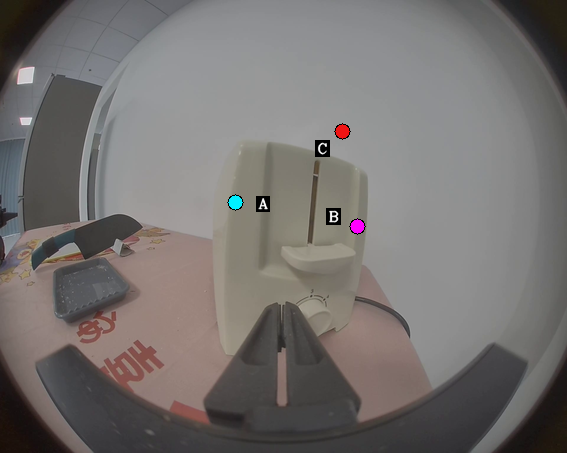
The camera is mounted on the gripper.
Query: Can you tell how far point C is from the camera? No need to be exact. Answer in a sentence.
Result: Point C appears at a camera distance of 29 cm.
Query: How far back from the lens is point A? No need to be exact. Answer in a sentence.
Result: Point A is at a depth of 8 cm.
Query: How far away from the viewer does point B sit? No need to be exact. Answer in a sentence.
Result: The camera is separated from point B by 12 cm.
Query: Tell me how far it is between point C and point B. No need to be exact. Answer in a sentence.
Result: From point C to point B it is 28 cm.
